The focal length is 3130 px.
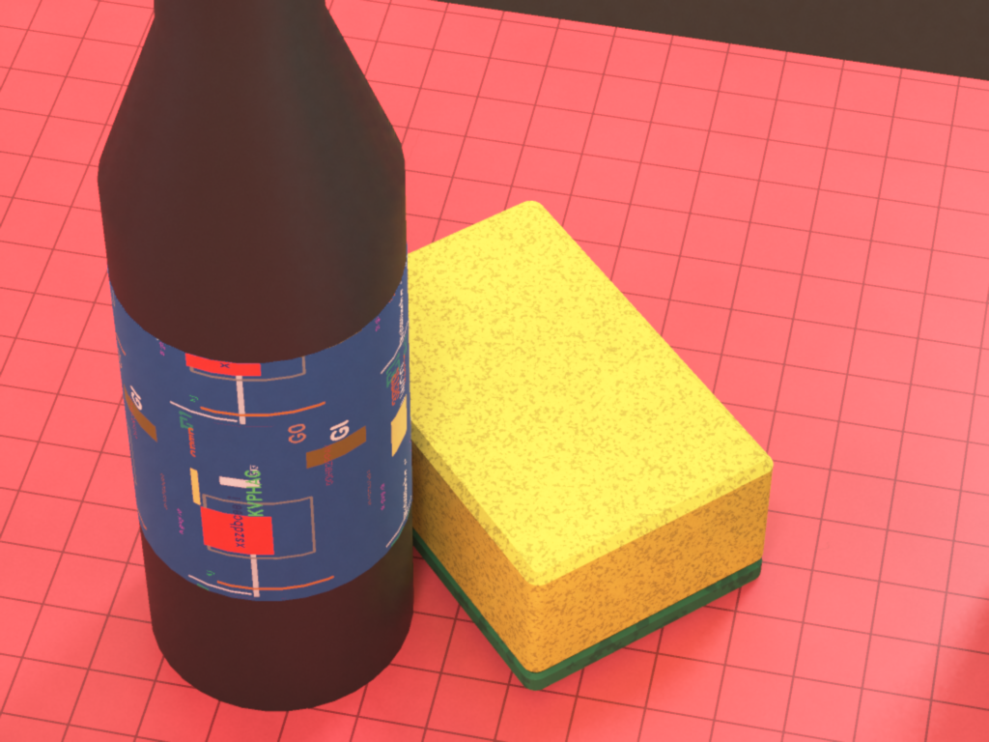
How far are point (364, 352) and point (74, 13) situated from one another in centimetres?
26.1

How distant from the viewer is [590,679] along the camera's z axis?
27.51 inches

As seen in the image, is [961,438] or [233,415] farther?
[961,438]

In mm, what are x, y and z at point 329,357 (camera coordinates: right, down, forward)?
(-32, -3, 612)

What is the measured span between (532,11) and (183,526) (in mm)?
686

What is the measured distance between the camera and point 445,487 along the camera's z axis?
0.69 m

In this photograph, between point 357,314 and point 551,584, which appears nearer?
point 357,314

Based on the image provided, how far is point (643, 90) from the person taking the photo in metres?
0.83

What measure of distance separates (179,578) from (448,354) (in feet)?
0.28

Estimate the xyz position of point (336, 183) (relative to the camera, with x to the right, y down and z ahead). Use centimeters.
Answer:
(-3.0, -3.5, 58.7)

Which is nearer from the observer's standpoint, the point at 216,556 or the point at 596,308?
the point at 216,556

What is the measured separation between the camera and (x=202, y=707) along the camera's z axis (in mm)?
693

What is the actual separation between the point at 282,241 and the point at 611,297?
0.15m

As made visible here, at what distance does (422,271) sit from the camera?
72.6cm

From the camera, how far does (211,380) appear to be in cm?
61.2

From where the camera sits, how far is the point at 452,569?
0.71 meters

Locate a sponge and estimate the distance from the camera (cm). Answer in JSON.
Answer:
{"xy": [566, 452], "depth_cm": 68.9}

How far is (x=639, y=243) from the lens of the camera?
2.590 ft
